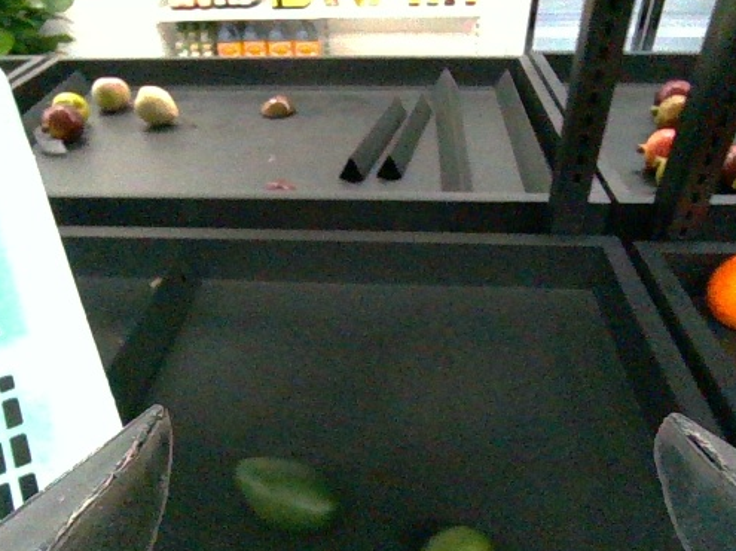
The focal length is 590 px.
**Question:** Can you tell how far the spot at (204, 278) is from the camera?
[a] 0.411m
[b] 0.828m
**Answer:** b

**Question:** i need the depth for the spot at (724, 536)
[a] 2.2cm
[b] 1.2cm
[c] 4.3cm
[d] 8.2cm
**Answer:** d

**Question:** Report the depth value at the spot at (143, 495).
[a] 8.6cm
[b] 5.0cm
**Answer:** a

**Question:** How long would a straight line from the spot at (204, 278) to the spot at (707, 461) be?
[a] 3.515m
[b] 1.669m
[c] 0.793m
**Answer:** c

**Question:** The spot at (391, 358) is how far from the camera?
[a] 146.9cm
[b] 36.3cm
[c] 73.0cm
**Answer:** c

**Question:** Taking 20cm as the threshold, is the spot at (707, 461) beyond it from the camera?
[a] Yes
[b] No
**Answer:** b

